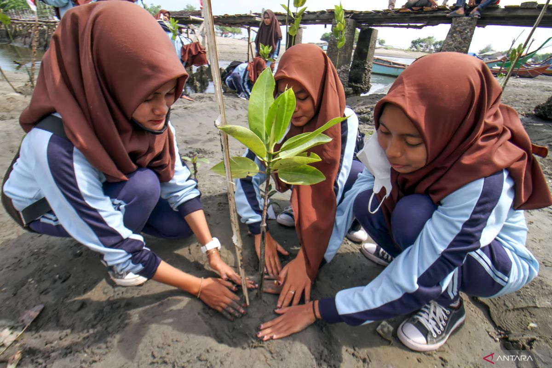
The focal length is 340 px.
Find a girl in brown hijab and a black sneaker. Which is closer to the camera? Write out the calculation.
Girl in brown hijab: pixel (333, 165), depth ≈ 106.4 cm
Black sneaker: pixel (430, 326), depth ≈ 92.2 cm
Compare the depths: 92.2 < 106.4
Answer: black sneaker
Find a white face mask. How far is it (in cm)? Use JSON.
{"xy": [376, 168], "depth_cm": 94.2}
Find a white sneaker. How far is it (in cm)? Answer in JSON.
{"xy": [124, 277], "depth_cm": 94.3}
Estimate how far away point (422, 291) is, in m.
0.794
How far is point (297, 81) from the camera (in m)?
1.059
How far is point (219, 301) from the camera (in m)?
0.936
